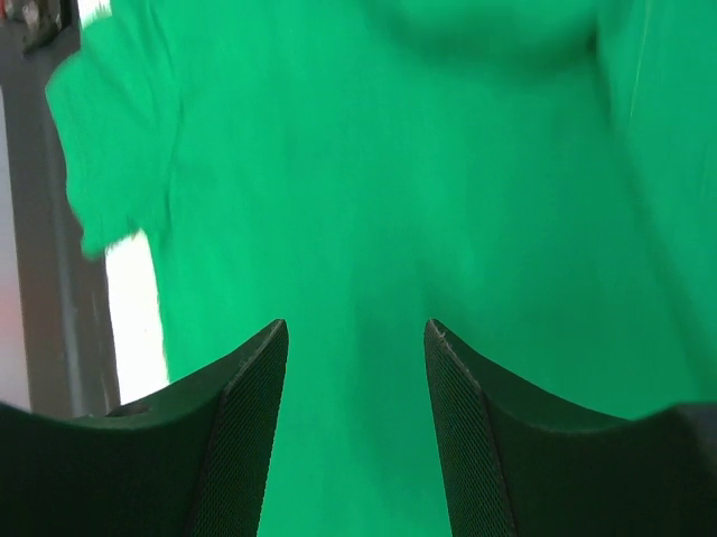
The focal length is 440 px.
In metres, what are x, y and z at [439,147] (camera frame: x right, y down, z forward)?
(0.039, -0.060, 0.210)

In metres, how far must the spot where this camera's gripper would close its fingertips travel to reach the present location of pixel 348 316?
0.082

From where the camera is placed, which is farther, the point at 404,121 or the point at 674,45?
the point at 404,121

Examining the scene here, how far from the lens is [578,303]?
18.1cm

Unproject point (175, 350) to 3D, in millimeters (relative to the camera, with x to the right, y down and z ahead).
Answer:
(-121, 51, 290)

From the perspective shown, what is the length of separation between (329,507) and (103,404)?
0.667 feet

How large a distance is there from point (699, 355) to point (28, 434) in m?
0.198

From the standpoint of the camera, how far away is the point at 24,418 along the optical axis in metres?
0.038

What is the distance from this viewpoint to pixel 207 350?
276mm

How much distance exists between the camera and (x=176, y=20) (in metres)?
0.292

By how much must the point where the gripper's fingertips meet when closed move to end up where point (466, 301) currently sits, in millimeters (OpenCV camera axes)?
(51, -6, 53)

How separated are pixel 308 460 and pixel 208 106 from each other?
0.222m

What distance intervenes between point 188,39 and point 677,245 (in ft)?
0.980

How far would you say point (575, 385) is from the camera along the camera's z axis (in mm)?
181

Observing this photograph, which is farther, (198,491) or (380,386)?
(380,386)

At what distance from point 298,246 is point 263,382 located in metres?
0.142

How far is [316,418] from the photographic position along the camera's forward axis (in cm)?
23.8

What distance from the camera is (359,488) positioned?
226mm

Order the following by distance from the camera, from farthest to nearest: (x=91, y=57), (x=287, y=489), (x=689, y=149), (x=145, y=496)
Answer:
(x=91, y=57) > (x=287, y=489) > (x=689, y=149) > (x=145, y=496)

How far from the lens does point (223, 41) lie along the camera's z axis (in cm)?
27.4

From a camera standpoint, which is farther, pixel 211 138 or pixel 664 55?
pixel 211 138

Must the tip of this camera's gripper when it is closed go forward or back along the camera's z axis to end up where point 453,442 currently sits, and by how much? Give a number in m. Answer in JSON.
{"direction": "back", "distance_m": 0.046}

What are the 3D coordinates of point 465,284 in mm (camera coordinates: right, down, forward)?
(49, 5, 203)

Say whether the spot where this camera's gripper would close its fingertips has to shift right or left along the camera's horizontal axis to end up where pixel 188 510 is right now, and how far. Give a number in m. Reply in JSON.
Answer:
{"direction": "left", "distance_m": 0.025}

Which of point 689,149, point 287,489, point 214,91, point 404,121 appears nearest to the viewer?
point 689,149

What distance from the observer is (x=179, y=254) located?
289 mm

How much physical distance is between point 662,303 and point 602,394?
4.3 cm
